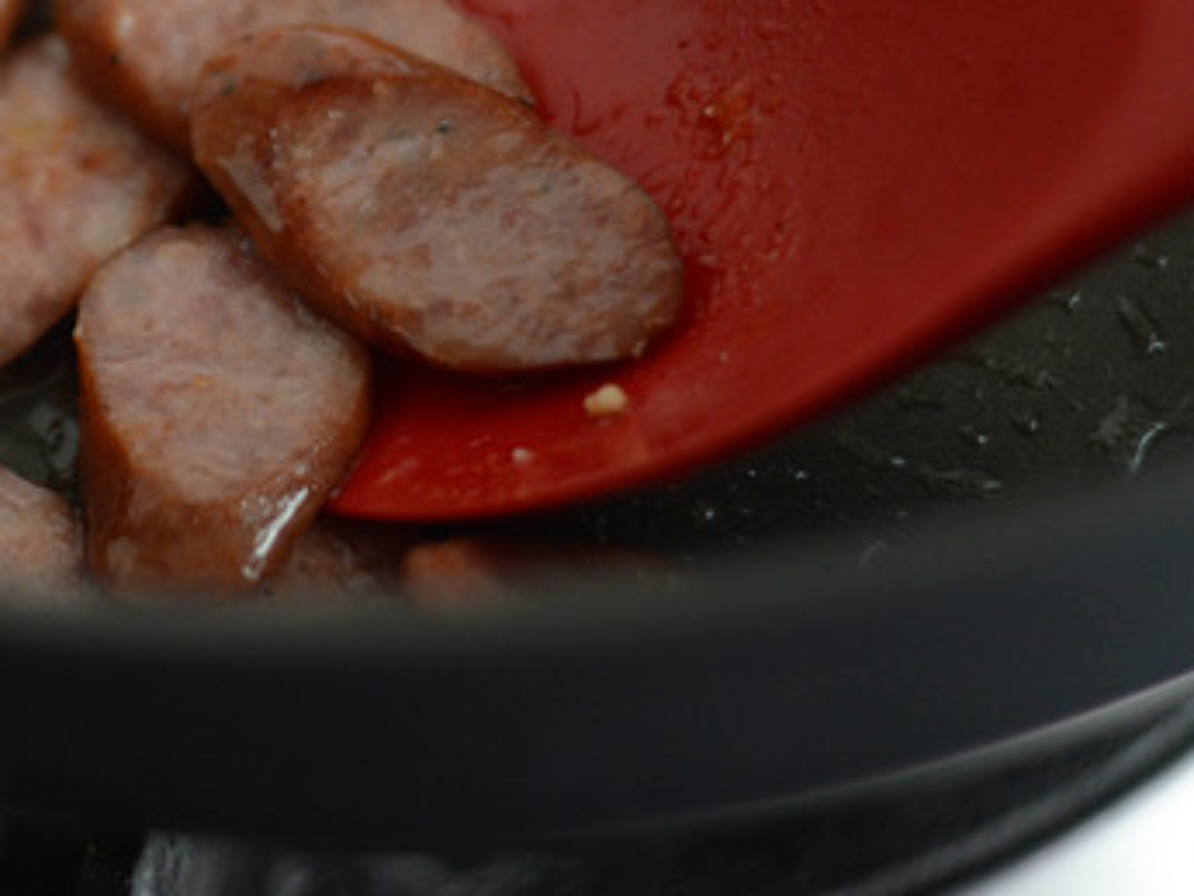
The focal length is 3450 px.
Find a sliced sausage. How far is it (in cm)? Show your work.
Position in the image: (437, 212)
Opposite edges: (199, 105), (673, 320)
Size in the image = √((673 - 199)² + (320 - 105)²) = 520 px
True size ≈ 4.5 cm
Distance = focal length × true size / size in the image = 3450 × 4.5 / 520 = 29.9 cm
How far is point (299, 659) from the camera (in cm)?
22.4
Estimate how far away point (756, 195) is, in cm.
30.0
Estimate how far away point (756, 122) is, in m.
0.30
